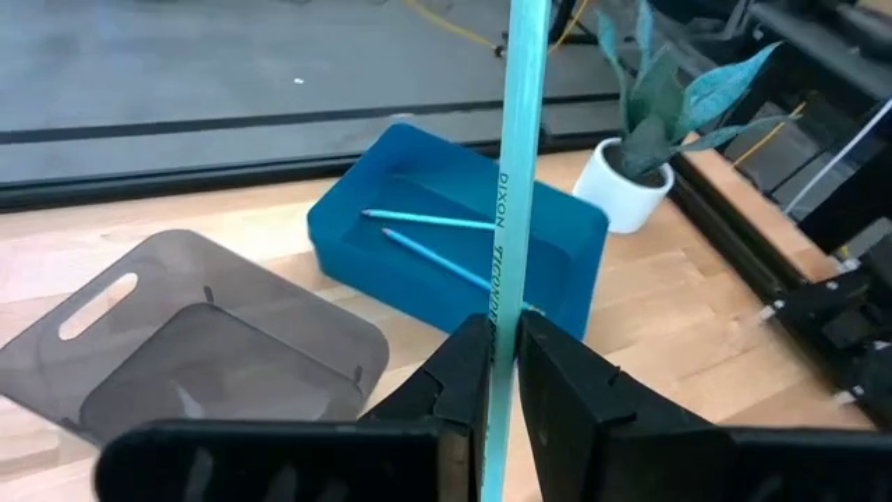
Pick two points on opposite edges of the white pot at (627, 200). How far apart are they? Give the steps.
Actual span ~ 9.5 cm
Edge pixels: (585, 165), (654, 207)
Span in the image = sqrt((654 - 585)**2 + (207 - 165)**2) = 81 px
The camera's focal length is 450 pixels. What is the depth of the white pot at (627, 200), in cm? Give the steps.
Depth = focal length * actual span / span in the image = 450 * 9.5 / 81 = 52.8 cm
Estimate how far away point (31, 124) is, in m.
1.65
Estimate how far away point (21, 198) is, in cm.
39.9
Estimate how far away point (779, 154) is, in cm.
240.0
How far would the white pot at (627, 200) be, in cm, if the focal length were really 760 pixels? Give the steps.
Depth = focal length * actual span / span in the image = 760 * 9.5 / 81 = 89.1 cm
